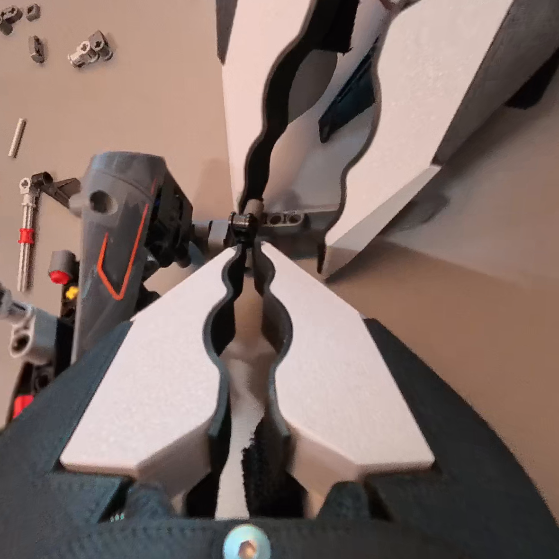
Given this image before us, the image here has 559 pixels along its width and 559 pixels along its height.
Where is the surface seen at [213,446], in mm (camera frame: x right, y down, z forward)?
(-13, 31, 70)

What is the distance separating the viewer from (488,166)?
6.44 inches

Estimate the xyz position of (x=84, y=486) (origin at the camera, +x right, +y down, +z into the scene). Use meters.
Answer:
(-0.031, 0.033, 0.057)

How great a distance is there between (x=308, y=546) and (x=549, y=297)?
14.3 cm

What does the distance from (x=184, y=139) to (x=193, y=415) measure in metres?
0.16

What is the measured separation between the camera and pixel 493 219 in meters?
0.16

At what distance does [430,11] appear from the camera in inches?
3.84

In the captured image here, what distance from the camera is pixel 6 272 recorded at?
20.5cm

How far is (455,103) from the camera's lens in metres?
0.10

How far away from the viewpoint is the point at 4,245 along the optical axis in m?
0.21

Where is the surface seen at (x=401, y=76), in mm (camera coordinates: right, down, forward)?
(32, -54, 106)

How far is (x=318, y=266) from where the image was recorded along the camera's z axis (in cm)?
15.8

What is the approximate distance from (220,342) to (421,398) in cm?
5.1

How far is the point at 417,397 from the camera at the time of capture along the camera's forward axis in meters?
0.08

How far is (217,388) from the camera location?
7.6cm

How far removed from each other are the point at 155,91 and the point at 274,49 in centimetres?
11.1
